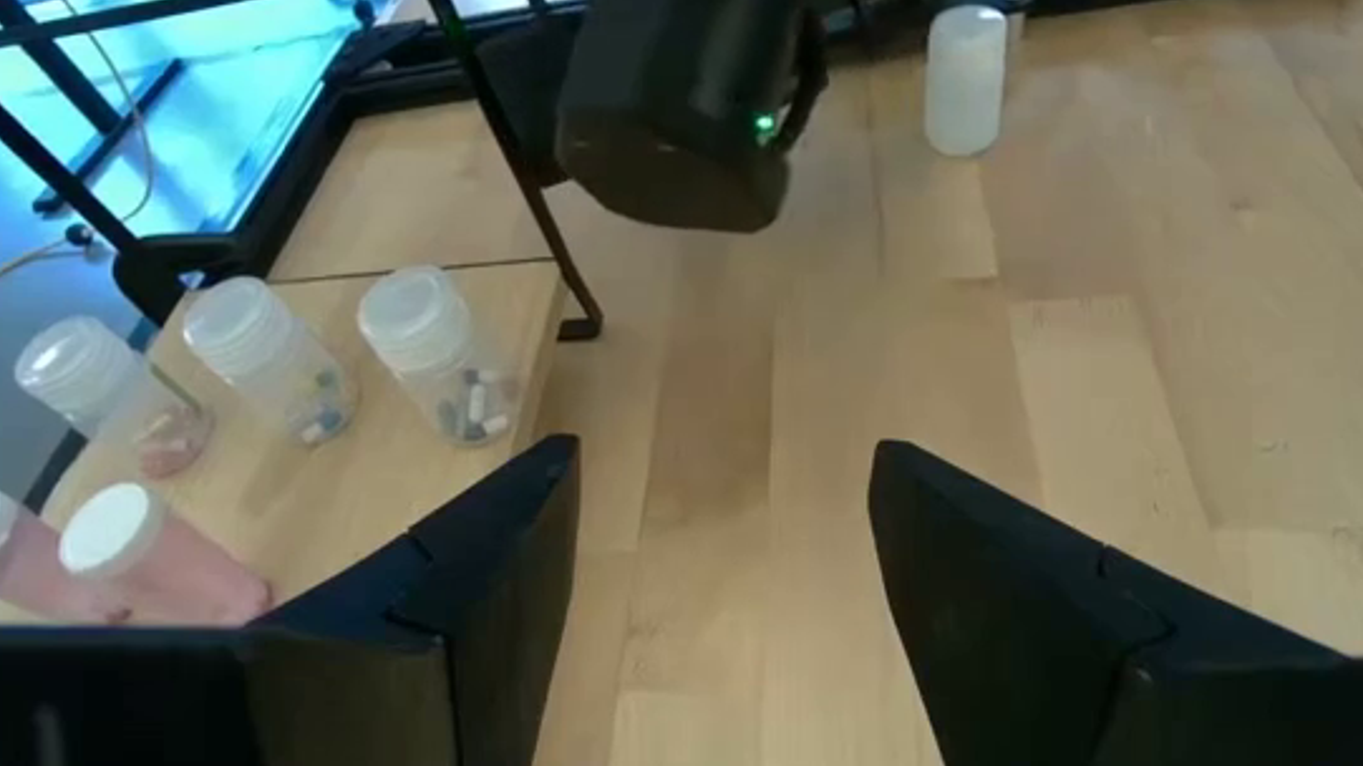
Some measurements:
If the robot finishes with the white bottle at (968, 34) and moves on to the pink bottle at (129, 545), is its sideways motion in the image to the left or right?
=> Left.
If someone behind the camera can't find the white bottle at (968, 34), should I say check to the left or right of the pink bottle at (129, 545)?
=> Right.
